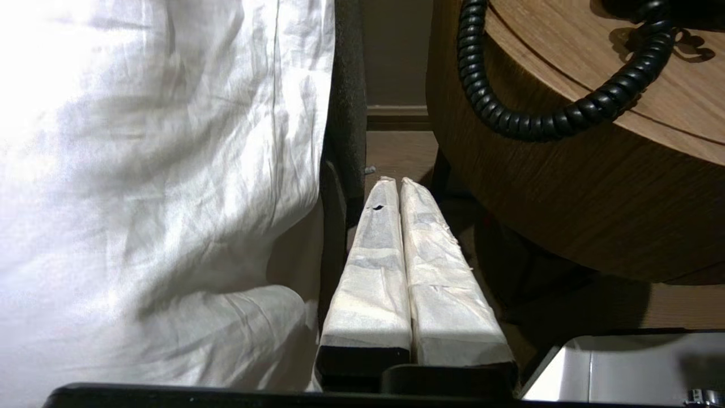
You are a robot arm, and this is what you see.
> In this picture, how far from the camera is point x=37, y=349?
~13.6 cm
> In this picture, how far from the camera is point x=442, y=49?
~29.3 cm
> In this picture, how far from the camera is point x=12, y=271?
~13.0 cm
